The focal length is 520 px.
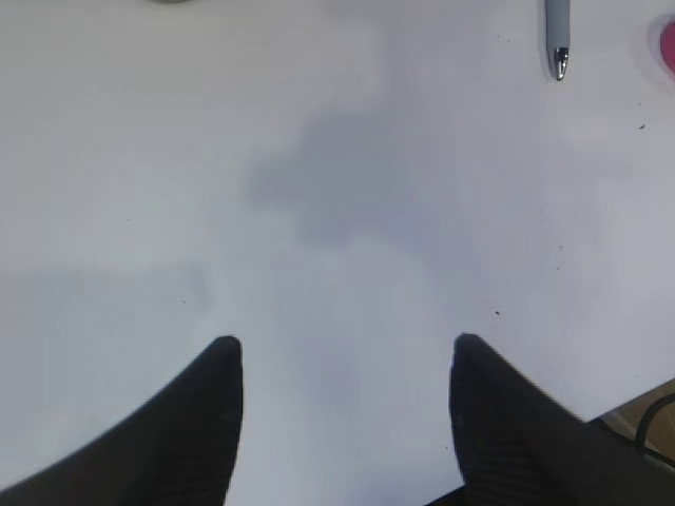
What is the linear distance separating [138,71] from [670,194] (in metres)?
0.287

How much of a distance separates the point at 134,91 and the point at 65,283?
98 millimetres

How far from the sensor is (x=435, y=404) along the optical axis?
0.852ft

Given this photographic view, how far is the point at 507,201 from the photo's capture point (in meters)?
0.274

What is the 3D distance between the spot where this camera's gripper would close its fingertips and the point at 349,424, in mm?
146

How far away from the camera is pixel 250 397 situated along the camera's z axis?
24.9 centimetres

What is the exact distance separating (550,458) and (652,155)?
0.269 metres

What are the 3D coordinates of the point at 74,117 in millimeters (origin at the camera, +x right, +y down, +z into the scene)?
(-126, -57, 251)

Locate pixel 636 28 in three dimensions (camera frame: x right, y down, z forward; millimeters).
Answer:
(168, -116, 294)

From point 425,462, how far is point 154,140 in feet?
0.677

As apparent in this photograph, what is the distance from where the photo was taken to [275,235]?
25.8cm

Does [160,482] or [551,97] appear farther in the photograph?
[551,97]

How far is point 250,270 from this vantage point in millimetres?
255

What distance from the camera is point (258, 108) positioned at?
263mm

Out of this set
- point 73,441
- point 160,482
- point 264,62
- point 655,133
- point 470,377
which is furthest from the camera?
point 655,133

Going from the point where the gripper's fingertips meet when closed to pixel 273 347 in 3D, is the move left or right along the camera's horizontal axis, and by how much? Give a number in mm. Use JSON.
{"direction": "left", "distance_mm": 33}

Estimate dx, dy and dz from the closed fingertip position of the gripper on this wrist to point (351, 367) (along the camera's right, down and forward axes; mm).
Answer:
(5, 33, 136)

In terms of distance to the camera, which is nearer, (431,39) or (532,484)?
(532,484)

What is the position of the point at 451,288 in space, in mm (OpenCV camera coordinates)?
(59, 27, 266)

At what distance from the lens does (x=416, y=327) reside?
26.2cm

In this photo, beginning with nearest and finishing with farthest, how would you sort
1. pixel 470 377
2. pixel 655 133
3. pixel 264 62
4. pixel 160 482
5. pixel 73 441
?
pixel 160 482
pixel 470 377
pixel 73 441
pixel 264 62
pixel 655 133

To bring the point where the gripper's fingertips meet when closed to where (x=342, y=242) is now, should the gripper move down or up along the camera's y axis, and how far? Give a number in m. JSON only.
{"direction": "up", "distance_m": 0.028}

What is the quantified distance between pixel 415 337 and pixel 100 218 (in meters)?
0.163

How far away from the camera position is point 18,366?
0.238 m

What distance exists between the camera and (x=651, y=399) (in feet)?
0.905

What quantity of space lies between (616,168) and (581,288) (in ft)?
0.226

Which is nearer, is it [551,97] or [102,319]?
[102,319]
